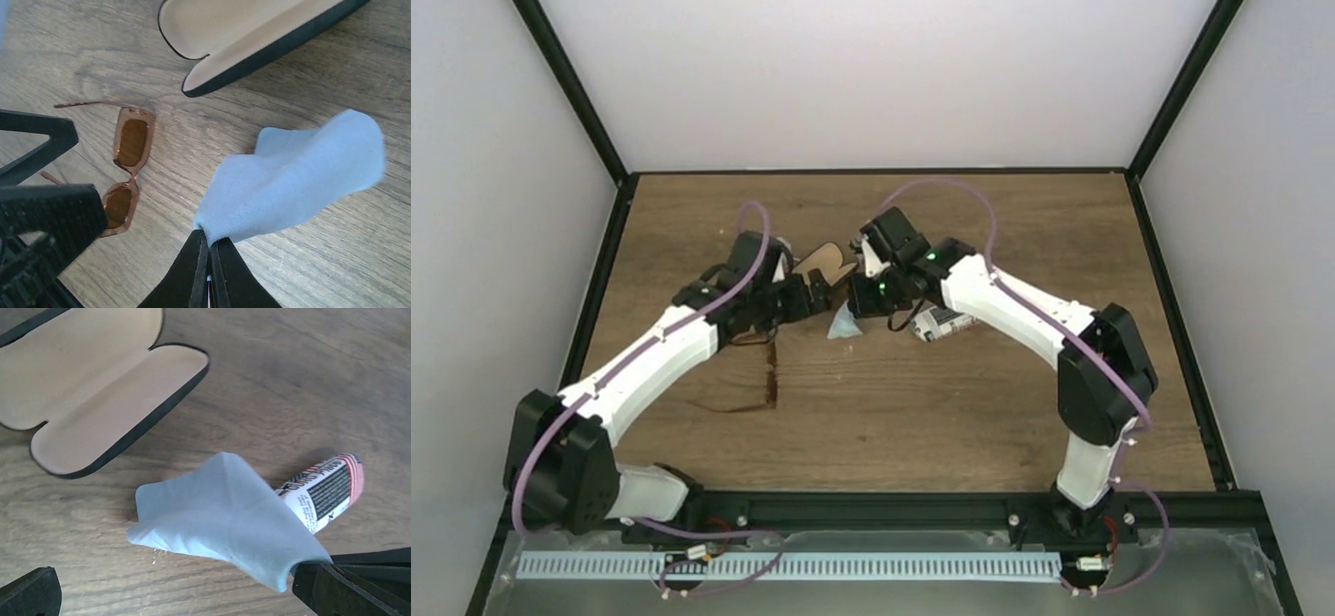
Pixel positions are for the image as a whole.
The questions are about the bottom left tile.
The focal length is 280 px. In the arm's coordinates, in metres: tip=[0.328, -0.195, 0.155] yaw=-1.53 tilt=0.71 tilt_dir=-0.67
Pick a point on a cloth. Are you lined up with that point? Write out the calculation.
Cloth: at (222, 520)
Spot straight below the gripper: (95, 538)
Offset right in the image ≈ 0.056 m
Offset up in the image ≈ 0.017 m
Image right, in the arm's axes = (cos(yaw), sin(yaw)) = (cos(-1.53), sin(-1.53)) = (0.041, -0.999)
Image up, in the arm's axes = (-sin(yaw), cos(yaw)) = (0.999, 0.041)
Move = offset right × image right + offset up × image up = 0.056 × (0.041, -0.999) + 0.017 × (0.999, 0.041) = (0.019, -0.055) m
Target = tip + move = (0.328, -0.195) + (0.019, -0.055) = (0.347, -0.250) m
Length of the move = √(0.019² + (-0.055)²) = 0.058 m
Lined up (within 0.02 m)? 0.058 ≥ 0.02, so no
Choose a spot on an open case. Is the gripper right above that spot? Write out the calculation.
Open case: at (90, 386)
Spot straight below the gripper: (95, 538)
Offset right in the image ≈ -0.009 m
Offset up in the image ≈ 0.119 m
Image right, in the arm's axes = (cos(yaw), sin(yaw)) = (cos(-1.53), sin(-1.53)) = (0.041, -0.999)
Image up, in the arm's axes = (-sin(yaw), cos(yaw)) = (0.999, 0.041)
Move = offset right × image right + offset up × image up = -0.009 × (0.041, -0.999) + 0.119 × (0.999, 0.041) = (0.119, 0.014) m
Target = tip + move = (0.328, -0.195) + (0.119, 0.014) = (0.447, -0.181) m
Length of the move = √(0.119² + 0.014²) = 0.120 m
Lined up (within 0.02 m)? 0.120 ≥ 0.02, so no
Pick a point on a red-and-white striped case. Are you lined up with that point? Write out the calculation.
Red-and-white striped case: at (327, 489)
Spot straight below the gripper: (95, 538)
Offset right in the image ≈ 0.238 m
Offset up in the image ≈ 0.042 m
Image right, in the arm's axes = (cos(yaw), sin(yaw)) = (cos(-1.53), sin(-1.53)) = (0.041, -0.999)
Image up, in the arm's axes = (-sin(yaw), cos(yaw)) = (0.999, 0.041)
Move = offset right × image right + offset up × image up = 0.238 × (0.041, -0.999) + 0.042 × (0.999, 0.041) = (0.052, -0.236) m
Target = tip + move = (0.328, -0.195) + (0.052, -0.236) = (0.380, -0.431) m
Length of the move = √(0.052² + (-0.236)²) = 0.242 m
Lined up (within 0.02 m)? 0.242 ≥ 0.02, so no
